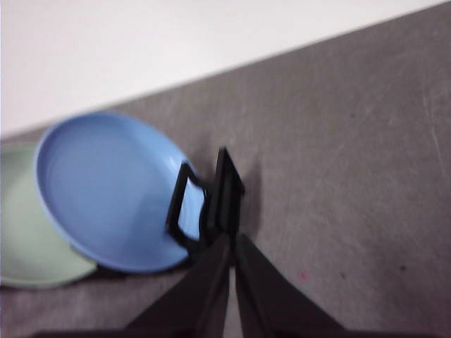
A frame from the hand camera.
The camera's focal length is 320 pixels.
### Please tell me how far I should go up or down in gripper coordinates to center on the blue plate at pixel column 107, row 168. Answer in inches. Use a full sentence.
For the arm to point straight at the blue plate at pixel column 107, row 168, its up/down shift in gripper coordinates is 2.4 in down.

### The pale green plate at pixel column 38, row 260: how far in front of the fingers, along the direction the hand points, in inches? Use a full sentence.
Measured along the approach axis, the fingertips are short of the pale green plate at pixel column 38, row 260 by 8.3 in.

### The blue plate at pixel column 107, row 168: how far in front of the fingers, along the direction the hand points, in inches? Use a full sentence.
Measured along the approach axis, the fingertips are short of the blue plate at pixel column 107, row 168 by 9.4 in.

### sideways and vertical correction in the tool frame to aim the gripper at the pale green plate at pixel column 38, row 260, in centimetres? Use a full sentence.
The alignment correction needed for the pale green plate at pixel column 38, row 260 in the gripper's own frame is 22.9 cm left and 16.7 cm down.

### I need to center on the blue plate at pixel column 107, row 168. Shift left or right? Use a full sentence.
To line up with the blue plate at pixel column 107, row 168, the gripper must shift left.

